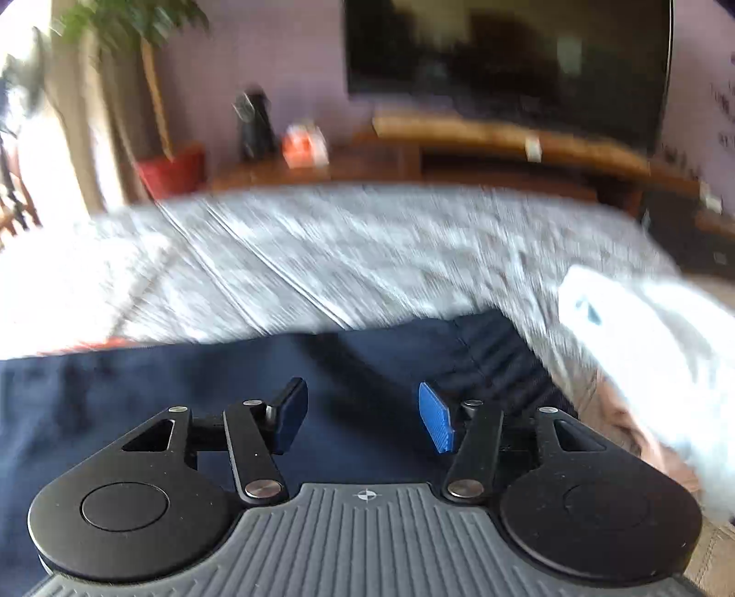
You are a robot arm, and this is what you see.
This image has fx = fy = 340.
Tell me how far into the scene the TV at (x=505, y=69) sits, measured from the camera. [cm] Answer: 66.4 centimeters
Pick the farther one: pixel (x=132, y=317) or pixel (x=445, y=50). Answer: pixel (x=445, y=50)
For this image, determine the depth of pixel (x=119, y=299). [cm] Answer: 28.3 centimeters
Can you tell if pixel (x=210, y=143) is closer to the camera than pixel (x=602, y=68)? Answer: nope
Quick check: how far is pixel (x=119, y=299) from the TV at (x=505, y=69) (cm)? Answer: 93.3 centimeters
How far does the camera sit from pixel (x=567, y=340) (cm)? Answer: 23.5 centimeters
